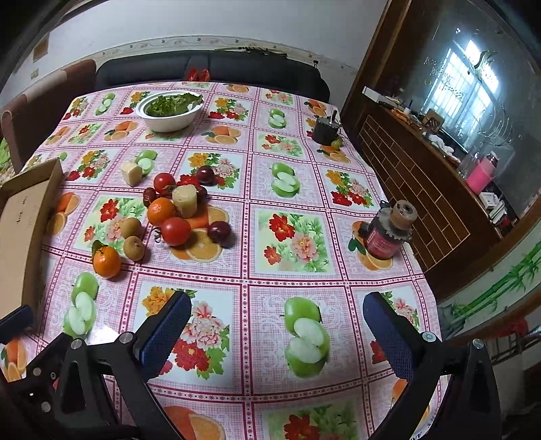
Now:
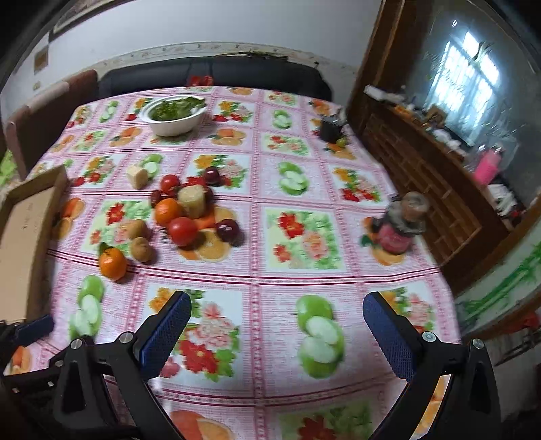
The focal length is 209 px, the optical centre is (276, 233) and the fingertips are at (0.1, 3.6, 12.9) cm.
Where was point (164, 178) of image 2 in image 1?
[158, 176]
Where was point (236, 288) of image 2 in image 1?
[226, 288]
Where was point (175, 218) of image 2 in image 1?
[168, 217]
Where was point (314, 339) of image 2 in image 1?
[301, 340]
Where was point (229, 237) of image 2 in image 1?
[220, 239]
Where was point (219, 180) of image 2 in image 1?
[213, 179]
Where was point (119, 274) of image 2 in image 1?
[113, 272]
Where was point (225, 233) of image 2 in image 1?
[217, 235]
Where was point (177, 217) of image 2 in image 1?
[170, 217]
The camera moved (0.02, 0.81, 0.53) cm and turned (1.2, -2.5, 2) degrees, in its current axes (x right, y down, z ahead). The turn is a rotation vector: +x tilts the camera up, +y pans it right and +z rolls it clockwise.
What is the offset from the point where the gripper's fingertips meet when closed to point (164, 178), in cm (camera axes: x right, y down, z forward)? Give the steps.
In image 1: (158, 176)
Lens distortion: too large to triangulate
Depth by eye ≈ 24.7 cm
Right of the camera ≈ -15.2 cm
Down from the camera ≈ -7.4 cm
From the fingertips = (right, down, depth) - fingertips = (-15.2, -7.4, 24.7) - (0.1, 3.6, 12.9) = (-15.3, -11.0, 11.8) cm
Between the fingers? no
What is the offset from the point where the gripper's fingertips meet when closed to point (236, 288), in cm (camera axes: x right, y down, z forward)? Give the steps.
In image 1: (226, 288)
Lens distortion: small
Without the rotation = (226, 288) rotated by (-1.2, 2.5, -2) degrees = (237, 294)
Shift in y = 294 - 288 = 6 px, too small to triangulate
Depth by eye ≈ 20.2 cm
Right of the camera ≈ -4.0 cm
Down from the camera ≈ 5.5 cm
From the fingertips = (right, down, depth) - fingertips = (-4.0, 5.5, 20.2) - (0.1, 3.6, 12.9) = (-4.1, 1.9, 7.3) cm
Between the fingers? no
